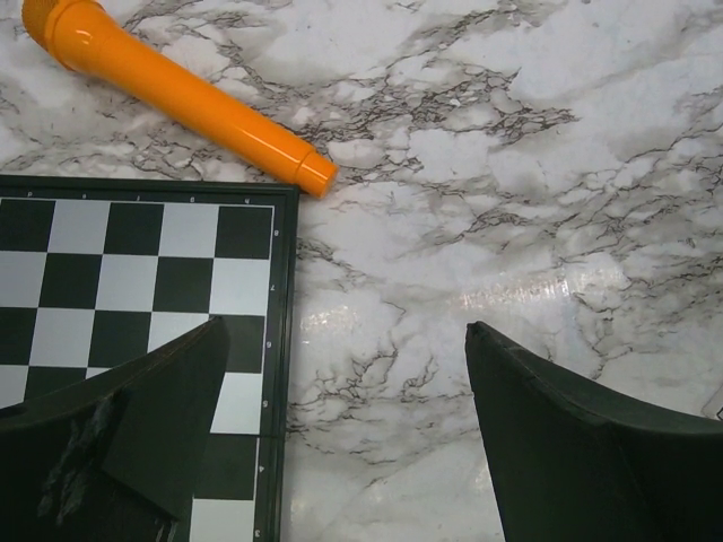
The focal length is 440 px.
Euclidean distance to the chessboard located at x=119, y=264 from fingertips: 19.9 cm
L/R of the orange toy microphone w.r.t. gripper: left
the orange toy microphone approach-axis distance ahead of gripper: 22.4 cm
